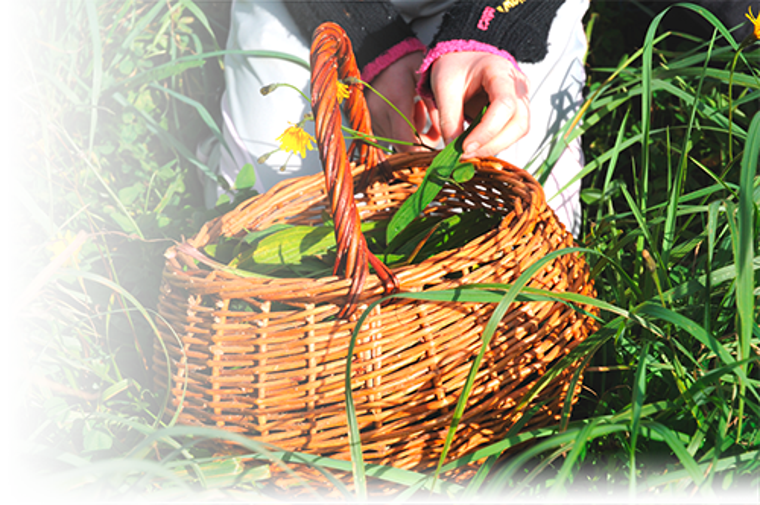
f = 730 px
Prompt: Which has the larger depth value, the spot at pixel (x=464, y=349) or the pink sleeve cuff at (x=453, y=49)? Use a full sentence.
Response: Comparing how far the spot at pixel (x=464, y=349) and the pink sleeve cuff at (x=453, y=49) are from the camera, the farther is the pink sleeve cuff at (x=453, y=49).

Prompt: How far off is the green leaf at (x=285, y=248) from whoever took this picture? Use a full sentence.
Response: From the lens, the green leaf at (x=285, y=248) is about 61.9 centimeters away.

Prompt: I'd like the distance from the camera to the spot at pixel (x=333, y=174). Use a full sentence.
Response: The camera depth at the spot at pixel (x=333, y=174) is 50.2 centimeters.

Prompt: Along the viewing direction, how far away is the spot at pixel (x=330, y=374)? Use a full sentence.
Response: The spot at pixel (x=330, y=374) appears at a camera distance of 51.3 centimeters.

